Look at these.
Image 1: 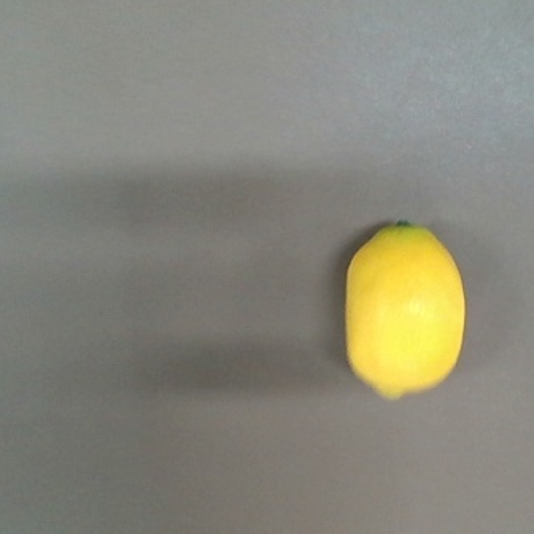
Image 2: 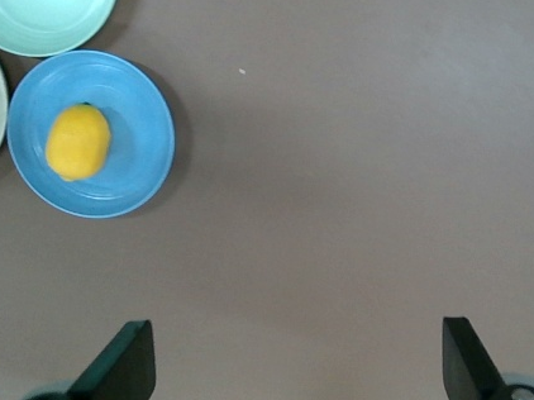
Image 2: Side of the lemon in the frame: left.
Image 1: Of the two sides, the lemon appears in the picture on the right.
